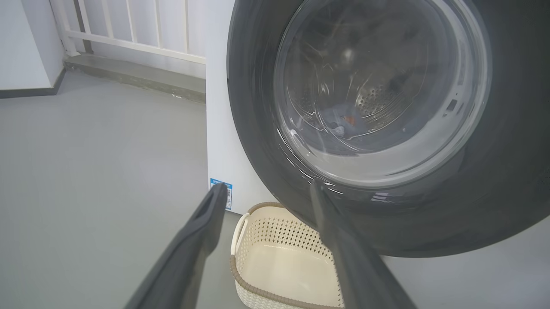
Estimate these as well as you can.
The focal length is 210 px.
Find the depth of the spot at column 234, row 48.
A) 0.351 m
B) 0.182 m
A
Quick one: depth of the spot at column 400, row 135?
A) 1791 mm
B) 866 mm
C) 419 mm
C
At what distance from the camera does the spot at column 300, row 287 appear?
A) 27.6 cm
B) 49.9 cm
B
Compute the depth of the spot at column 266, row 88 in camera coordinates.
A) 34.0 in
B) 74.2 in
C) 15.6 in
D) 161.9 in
C
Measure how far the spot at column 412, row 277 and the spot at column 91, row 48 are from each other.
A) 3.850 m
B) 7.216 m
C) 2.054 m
C
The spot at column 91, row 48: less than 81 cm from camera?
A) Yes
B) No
B
